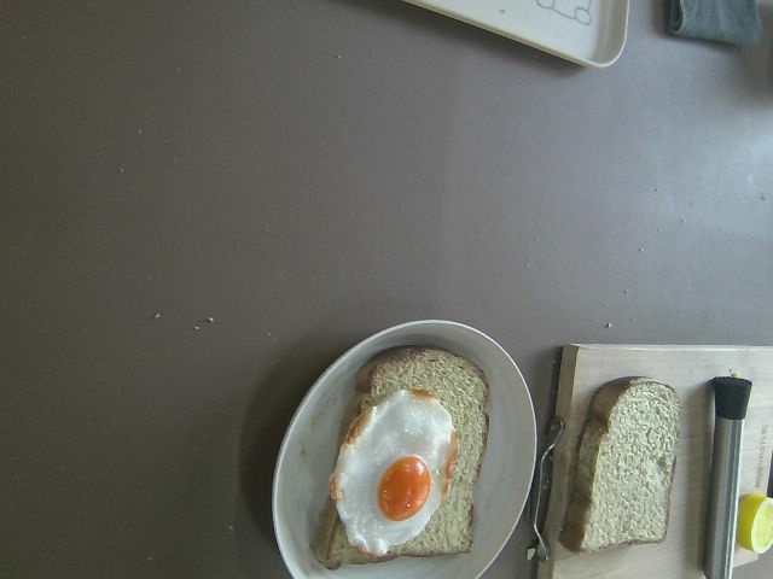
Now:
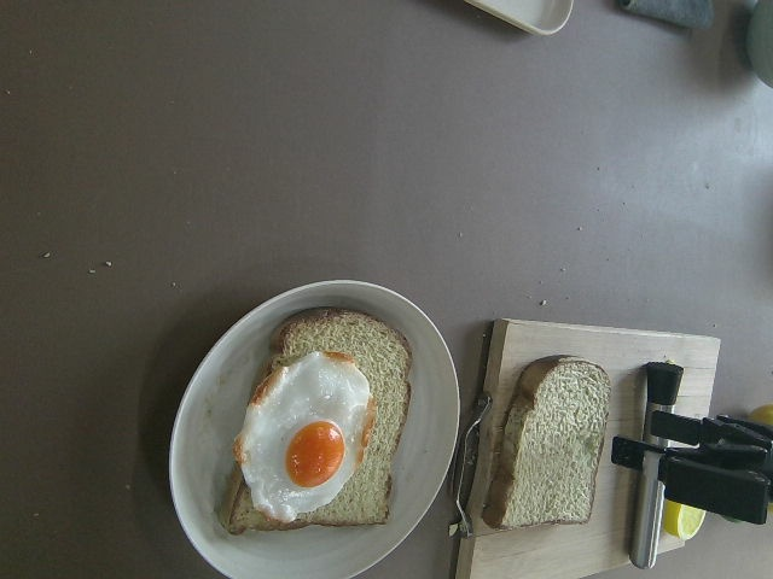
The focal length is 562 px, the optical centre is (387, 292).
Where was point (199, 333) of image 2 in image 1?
[292, 378]
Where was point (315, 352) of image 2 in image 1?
[401, 391]
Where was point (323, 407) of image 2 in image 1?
[410, 442]
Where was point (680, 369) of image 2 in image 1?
[747, 383]
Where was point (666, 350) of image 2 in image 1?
[731, 364]
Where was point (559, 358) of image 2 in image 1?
[630, 380]
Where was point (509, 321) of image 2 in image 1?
[577, 346]
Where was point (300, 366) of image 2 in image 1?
[387, 404]
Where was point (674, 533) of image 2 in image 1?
[748, 547]
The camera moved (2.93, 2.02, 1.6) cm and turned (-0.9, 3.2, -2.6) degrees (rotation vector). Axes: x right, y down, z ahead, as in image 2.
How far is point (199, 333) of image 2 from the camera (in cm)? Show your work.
Match in image 1: (292, 378)
Lens distortion: small
Corrected for the turn = (292, 378) rotated by (0.9, -3.2, 2.6) degrees = (256, 365)
Shift in x = 256 - 199 = 57 px
Pixels from centre = 256 - 387 = -131 px
Depth = (focal length × move right - pixels from centre × move ahead) / shift = (562 × 2.93 - (-131) × 1.6) / 57 = (1646.66 - (-209.6)) / 57 = 1856.26 / 57 = 32.6 cm
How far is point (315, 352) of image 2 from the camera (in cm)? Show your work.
Match in image 1: (401, 391)
Lens distortion: small
Corrected for the turn = (401, 391) rotated by (0.9, -3.2, 2.6) degrees = (365, 382)
Shift in x = 365 - 315 = 50 px
Pixels from centre = 365 - 387 = -22 px
Depth = (focal length × move right - pixels from centre × move ahead) / shift = (562 × 2.93 - (-22) × 1.6) / 50 = (1646.66 - (-35.2)) / 50 = 1681.86 / 50 = 33.6 cm
